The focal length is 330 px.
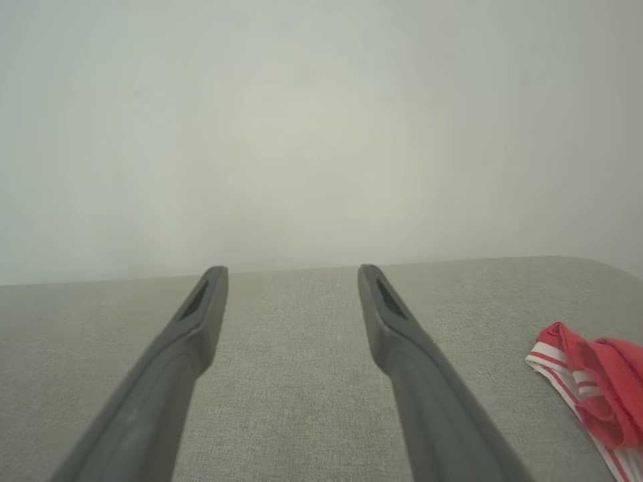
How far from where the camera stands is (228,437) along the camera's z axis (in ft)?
0.714

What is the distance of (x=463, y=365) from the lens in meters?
0.262

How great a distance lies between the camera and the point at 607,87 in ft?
1.464

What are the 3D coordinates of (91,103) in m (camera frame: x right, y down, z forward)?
(-0.357, -0.214, 0.481)

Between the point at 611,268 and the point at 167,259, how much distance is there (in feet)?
2.194

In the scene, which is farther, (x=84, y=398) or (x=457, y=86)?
(x=457, y=86)

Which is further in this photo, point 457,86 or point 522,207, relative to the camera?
point 522,207

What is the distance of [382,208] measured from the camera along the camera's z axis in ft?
1.760

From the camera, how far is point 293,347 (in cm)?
29.1

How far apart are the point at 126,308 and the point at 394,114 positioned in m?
0.434

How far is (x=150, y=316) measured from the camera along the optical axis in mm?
350

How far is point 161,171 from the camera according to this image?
52.3 centimetres

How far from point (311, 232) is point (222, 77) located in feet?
0.895

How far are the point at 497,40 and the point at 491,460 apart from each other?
52.2 centimetres

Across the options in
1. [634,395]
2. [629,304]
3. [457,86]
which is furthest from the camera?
[457,86]

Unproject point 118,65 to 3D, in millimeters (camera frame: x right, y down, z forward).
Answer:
(-299, -259, 458)

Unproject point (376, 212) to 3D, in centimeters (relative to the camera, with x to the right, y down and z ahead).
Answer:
(8.8, -4.6, 54.0)

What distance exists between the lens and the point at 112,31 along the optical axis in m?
0.439

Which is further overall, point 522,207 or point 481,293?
point 522,207

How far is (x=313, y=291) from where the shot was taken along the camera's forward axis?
37.8cm

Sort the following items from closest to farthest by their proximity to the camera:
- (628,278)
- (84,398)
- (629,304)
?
(84,398) < (629,304) < (628,278)

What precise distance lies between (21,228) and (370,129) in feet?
2.177

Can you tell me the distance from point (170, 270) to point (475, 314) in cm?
51.5
